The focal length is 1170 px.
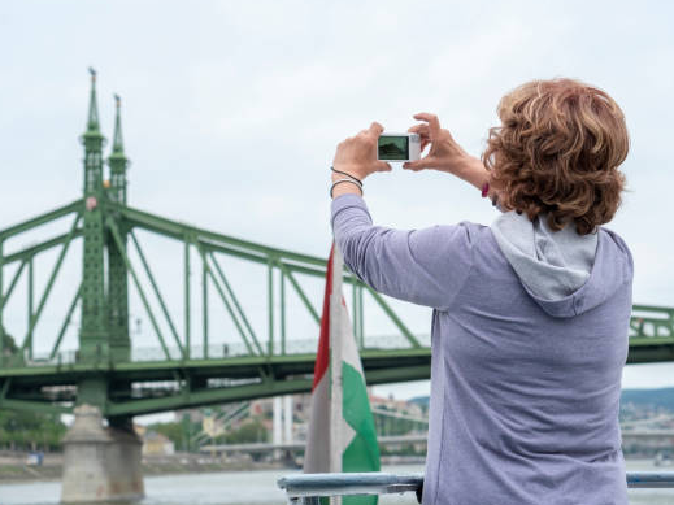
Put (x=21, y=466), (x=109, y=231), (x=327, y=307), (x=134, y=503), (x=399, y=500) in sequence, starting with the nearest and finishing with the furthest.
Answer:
1. (x=399, y=500)
2. (x=327, y=307)
3. (x=134, y=503)
4. (x=109, y=231)
5. (x=21, y=466)

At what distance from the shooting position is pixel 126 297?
51.5 meters

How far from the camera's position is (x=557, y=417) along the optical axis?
185cm

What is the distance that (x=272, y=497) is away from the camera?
142 feet

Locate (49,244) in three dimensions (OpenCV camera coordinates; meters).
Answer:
(-13.42, -0.36, 54.66)

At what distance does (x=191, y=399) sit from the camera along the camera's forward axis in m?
41.9

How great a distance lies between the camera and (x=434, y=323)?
6.43 feet

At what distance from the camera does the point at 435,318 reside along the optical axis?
1.96m

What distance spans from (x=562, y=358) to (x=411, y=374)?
1541 inches

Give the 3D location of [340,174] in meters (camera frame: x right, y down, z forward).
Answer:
(0.01, -0.14, 2.11)

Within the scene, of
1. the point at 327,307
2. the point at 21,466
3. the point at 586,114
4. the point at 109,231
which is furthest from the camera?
the point at 21,466

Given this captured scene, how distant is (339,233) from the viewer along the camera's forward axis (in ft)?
6.52

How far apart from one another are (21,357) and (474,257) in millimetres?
45860

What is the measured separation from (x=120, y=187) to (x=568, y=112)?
52.1 m

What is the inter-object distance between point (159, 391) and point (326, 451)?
3905 cm

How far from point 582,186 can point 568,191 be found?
0.02 meters

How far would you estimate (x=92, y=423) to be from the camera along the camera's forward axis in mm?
42436

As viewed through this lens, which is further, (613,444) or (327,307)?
(327,307)

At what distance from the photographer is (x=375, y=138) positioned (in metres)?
2.15

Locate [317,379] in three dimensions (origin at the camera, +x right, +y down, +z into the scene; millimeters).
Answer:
(-128, 836, 7679)

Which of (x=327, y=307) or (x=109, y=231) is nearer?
(x=327, y=307)

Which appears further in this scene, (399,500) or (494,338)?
(399,500)

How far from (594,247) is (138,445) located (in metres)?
44.5
